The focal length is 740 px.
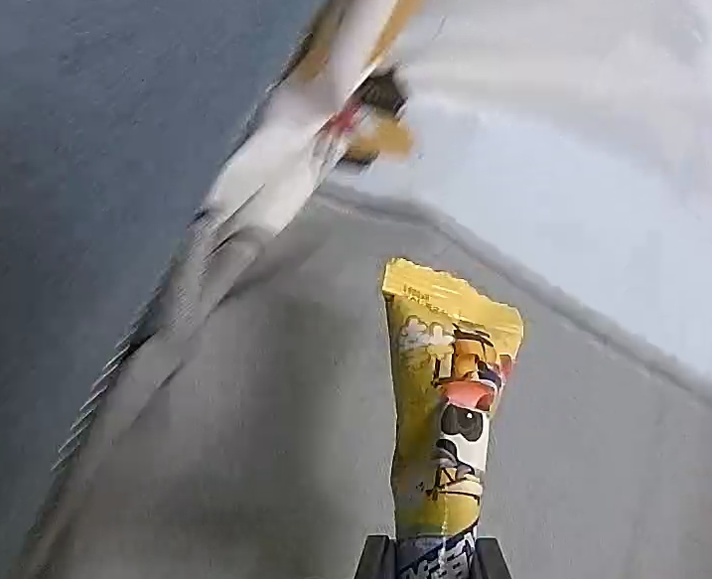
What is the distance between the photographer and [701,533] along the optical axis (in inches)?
10.20

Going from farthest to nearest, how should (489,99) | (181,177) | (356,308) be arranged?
(489,99), (356,308), (181,177)

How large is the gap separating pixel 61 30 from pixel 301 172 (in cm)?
18.1

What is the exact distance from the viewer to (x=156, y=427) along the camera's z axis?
213 mm

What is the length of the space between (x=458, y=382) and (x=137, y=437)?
11.1 cm

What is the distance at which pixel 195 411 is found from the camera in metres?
0.220

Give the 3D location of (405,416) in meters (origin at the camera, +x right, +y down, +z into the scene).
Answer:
(0.009, 0.024, 0.141)

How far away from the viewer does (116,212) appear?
0.131m

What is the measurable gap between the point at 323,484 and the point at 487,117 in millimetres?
206

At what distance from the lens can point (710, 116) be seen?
0.354 metres

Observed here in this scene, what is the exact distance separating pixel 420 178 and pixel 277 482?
15.1 centimetres

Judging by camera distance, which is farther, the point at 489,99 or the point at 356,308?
the point at 489,99

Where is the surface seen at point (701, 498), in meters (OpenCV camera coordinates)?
(0.140, 0.083, 0.269)

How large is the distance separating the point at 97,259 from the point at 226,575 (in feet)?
0.357

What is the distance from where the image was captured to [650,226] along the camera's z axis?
350 mm

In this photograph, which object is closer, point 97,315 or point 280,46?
point 97,315

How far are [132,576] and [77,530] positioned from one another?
20mm

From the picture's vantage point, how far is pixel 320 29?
26.1 centimetres

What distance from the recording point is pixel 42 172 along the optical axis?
0.102m

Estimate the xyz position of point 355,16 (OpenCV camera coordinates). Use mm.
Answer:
(-2, -99, 255)

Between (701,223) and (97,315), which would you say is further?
(701,223)

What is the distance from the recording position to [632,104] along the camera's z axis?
1.162ft

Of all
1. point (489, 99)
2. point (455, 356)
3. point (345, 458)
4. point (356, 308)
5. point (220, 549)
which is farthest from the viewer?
point (489, 99)
